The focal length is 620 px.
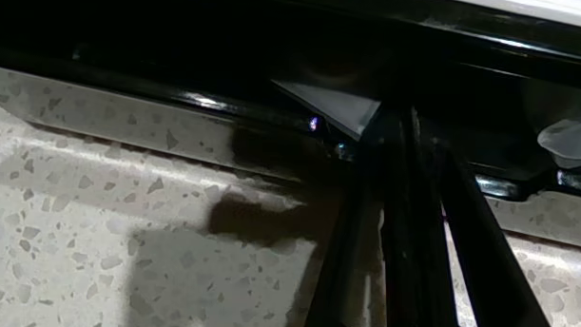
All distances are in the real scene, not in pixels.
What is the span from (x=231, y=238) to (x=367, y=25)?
80mm

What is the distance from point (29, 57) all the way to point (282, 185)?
0.070m

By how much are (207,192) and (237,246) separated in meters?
0.017

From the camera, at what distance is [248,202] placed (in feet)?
0.561

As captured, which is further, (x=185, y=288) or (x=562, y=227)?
(x=185, y=288)

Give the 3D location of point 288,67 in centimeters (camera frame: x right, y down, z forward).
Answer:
(0.0, -2.1, 13.5)

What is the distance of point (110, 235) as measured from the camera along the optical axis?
0.172 m

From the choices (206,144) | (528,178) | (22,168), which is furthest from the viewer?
(22,168)

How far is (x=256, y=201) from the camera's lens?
17.1cm

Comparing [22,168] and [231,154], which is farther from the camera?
[22,168]

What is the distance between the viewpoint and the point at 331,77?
0.133 metres

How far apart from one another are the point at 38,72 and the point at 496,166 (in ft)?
0.328

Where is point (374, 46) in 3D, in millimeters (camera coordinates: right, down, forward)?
(16, -22, 117)

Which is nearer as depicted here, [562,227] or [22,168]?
[562,227]

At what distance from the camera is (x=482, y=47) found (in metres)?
0.106

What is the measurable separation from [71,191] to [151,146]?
26 mm

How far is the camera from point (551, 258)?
0.161 m

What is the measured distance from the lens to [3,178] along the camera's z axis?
0.180m

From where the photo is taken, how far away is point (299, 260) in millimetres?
166

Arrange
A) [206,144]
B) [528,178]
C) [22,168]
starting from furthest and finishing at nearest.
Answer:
[22,168]
[206,144]
[528,178]

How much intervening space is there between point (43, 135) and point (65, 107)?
0.032 metres

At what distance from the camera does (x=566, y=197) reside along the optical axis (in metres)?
0.126

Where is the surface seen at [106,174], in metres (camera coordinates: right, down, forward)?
(-0.050, 0.003, 0.177)
